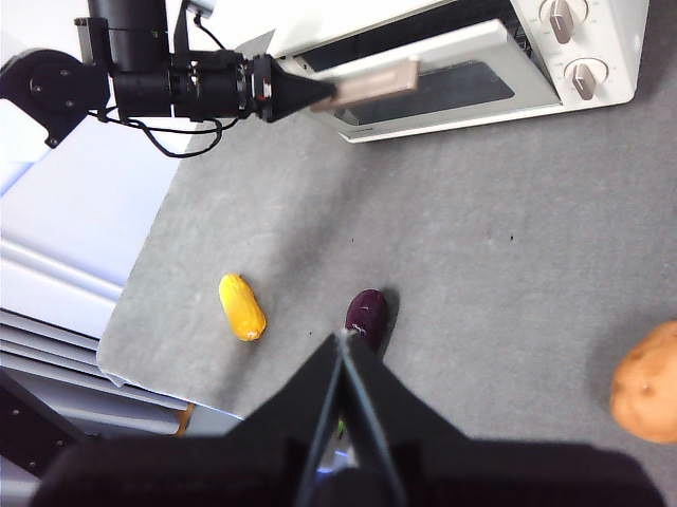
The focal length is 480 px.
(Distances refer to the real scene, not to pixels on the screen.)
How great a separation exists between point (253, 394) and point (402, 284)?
251 mm

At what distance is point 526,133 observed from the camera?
550 mm

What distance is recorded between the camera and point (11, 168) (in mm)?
399

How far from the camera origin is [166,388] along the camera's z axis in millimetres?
747

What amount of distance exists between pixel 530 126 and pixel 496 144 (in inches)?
1.62

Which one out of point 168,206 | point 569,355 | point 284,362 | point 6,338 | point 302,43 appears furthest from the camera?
point 6,338

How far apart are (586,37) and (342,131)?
13.53 inches

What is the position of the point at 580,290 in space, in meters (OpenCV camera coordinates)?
(0.216, 0.036, 0.443)

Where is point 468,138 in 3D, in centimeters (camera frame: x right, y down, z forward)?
(15.2, -14.2, 59.9)

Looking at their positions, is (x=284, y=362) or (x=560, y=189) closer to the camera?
(x=560, y=189)

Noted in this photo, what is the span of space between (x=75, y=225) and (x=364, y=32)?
4.314 feet

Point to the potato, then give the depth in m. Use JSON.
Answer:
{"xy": [646, 386], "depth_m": 0.334}

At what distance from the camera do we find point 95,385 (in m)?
1.551

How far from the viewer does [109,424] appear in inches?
61.30

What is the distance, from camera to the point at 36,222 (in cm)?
141.1

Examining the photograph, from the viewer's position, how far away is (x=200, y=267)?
0.834 metres

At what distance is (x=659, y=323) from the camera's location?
1.297ft

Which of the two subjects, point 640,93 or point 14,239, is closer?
point 640,93
